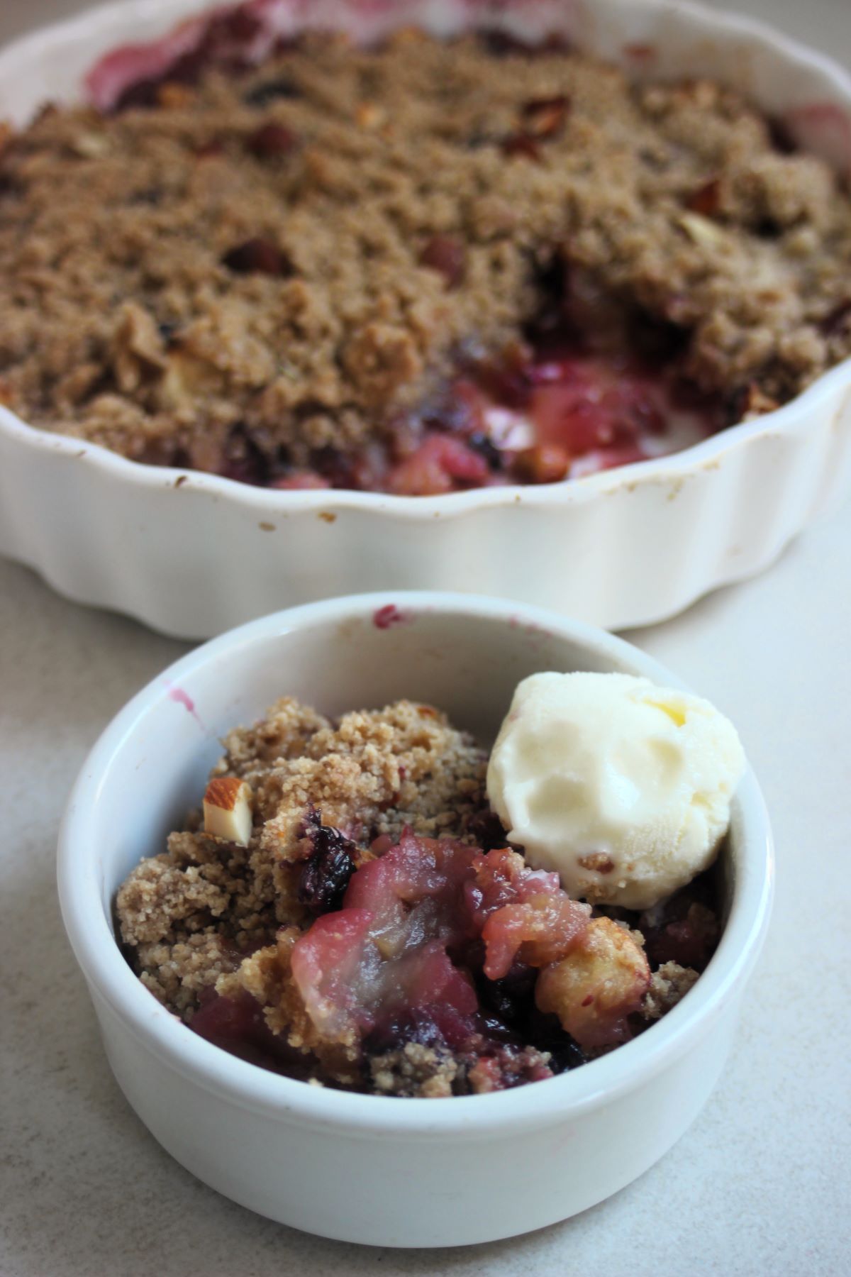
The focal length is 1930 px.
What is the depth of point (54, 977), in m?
0.332
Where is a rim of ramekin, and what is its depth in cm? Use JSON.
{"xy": [364, 1106], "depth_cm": 26.1}
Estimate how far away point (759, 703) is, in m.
0.382
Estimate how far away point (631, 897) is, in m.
0.297
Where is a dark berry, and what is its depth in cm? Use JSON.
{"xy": [324, 866], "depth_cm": 29.0}
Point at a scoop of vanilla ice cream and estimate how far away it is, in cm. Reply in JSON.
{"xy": [615, 783], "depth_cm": 29.3}
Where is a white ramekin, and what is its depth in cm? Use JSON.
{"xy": [340, 1129], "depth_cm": 26.1}
